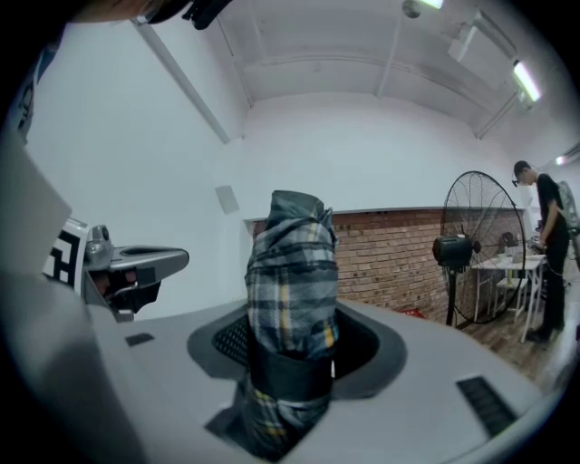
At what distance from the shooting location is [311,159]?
1.15 m

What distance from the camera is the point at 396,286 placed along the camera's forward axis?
991 mm

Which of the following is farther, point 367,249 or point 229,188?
point 367,249

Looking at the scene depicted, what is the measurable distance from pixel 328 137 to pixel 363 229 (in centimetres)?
96.2

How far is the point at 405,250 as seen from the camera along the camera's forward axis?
1.04 meters

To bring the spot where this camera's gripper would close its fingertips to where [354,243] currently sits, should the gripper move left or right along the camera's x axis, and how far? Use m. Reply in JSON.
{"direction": "right", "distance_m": 0.529}

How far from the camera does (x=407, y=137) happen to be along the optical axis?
1098 mm

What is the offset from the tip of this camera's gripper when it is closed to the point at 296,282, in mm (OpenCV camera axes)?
(8, -24, -32)

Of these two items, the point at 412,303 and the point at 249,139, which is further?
the point at 249,139

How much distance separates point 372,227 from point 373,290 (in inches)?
21.84

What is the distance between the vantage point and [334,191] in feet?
3.52

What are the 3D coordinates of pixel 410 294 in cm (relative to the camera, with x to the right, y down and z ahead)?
(106.2, 58.5, 95.1)

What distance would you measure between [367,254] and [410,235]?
485 mm

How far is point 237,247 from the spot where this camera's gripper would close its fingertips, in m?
1.02

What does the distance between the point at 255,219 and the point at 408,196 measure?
1.37 metres

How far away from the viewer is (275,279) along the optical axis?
77 millimetres

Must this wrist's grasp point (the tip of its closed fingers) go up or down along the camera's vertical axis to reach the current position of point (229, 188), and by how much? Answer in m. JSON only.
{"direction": "up", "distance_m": 0.381}

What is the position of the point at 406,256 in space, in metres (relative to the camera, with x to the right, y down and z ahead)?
(1.020, 0.230, 1.030)

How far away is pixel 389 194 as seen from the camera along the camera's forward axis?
1013 millimetres

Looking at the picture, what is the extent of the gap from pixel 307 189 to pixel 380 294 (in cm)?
109.5

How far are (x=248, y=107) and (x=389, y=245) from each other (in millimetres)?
2340

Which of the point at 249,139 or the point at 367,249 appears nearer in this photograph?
the point at 367,249

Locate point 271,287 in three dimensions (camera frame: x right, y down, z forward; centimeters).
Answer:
(-1.3, 3.3, 7.6)

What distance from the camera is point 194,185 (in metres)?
0.77

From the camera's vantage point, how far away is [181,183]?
65.9 cm
